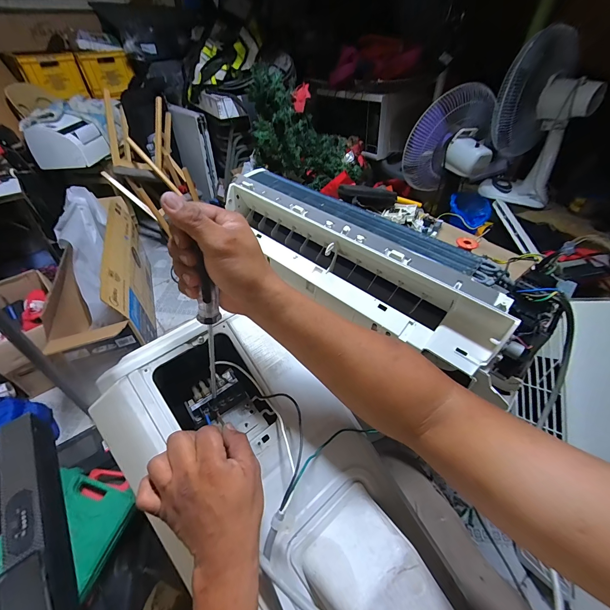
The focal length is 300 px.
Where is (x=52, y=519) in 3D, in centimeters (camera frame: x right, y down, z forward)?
(-57.4, 48.7, 67.7)

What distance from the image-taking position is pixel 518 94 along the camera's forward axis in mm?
1040

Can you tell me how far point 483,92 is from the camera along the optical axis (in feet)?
3.70

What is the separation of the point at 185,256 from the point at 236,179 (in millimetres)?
570

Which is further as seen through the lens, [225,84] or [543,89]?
[225,84]

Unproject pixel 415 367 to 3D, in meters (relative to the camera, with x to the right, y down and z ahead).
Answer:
(0.121, 0.068, 0.327)

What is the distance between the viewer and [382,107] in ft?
4.58

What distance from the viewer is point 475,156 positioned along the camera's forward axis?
3.684 feet

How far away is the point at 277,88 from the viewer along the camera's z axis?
1276 mm

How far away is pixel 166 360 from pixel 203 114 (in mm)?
2029

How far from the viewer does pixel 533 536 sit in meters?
0.23

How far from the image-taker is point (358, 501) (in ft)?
1.27

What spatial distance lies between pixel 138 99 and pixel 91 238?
110.0 centimetres

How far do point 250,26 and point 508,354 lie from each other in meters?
2.06

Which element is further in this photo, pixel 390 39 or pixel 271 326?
pixel 390 39

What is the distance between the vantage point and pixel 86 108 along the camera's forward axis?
1761 mm

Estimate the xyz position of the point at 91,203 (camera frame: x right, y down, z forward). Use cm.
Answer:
(-114.0, -54.4, 156.3)

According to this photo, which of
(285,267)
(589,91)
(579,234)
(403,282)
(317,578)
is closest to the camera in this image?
(317,578)

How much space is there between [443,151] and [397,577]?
139.6cm

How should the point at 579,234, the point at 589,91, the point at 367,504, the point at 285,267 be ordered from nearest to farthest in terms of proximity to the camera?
the point at 367,504, the point at 285,267, the point at 589,91, the point at 579,234

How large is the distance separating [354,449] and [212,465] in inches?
7.99

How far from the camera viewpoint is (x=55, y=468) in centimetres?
79.7

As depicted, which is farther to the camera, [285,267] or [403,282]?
[285,267]
